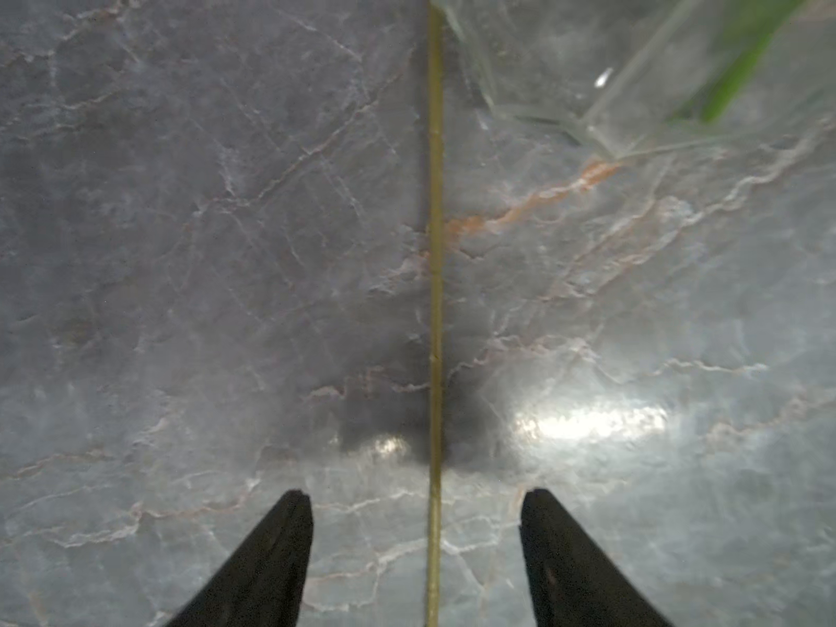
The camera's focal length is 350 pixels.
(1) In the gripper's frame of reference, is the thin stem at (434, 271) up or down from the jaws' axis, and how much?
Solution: Up 4.7 cm
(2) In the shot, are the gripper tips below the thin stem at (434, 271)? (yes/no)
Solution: Yes
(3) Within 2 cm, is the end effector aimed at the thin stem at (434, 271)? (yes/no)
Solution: No
